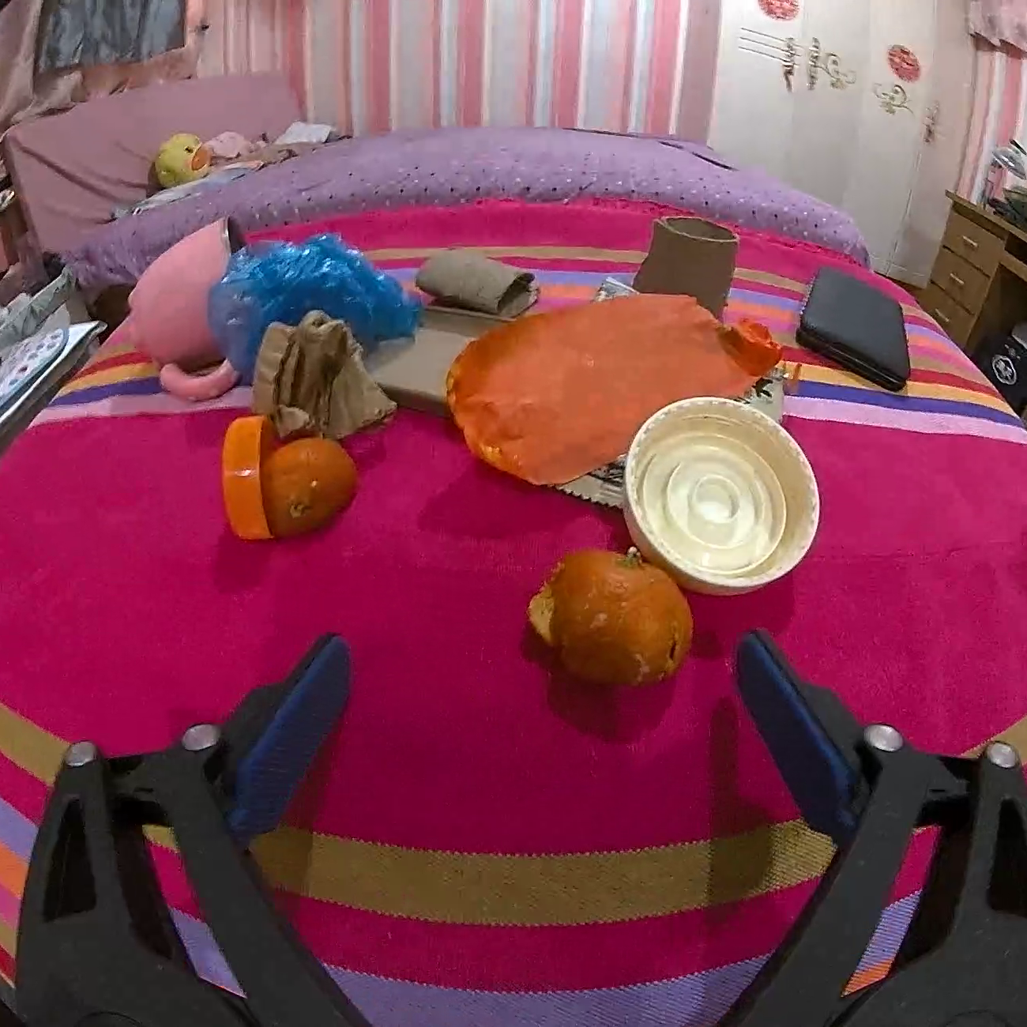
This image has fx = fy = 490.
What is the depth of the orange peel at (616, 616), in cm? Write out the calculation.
Actual size ≈ 3.2 cm
Opposite edges: (575, 675), (653, 565)
Apparent size = √((653 − 575)² + (675 − 565)²) = 135 px
Depth = focal length × actual size / apparent size = 490 × 3.2 / 135 = 11.6 cm
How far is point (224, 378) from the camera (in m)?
0.195
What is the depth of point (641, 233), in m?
0.328
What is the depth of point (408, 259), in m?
0.293
